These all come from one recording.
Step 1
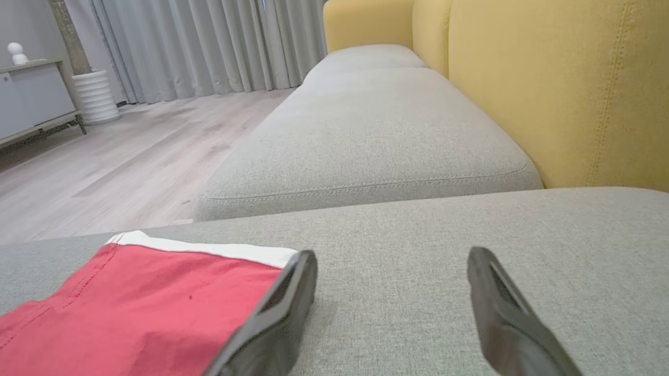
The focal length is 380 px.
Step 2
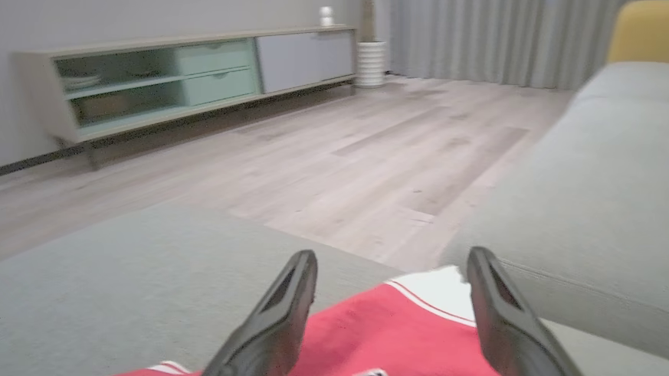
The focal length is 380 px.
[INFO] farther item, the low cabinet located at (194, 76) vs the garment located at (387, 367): the low cabinet
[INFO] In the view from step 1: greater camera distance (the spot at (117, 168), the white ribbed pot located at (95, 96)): the white ribbed pot located at (95, 96)
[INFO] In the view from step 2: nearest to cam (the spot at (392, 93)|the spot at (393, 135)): the spot at (393, 135)
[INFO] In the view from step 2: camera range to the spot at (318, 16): 3068 mm
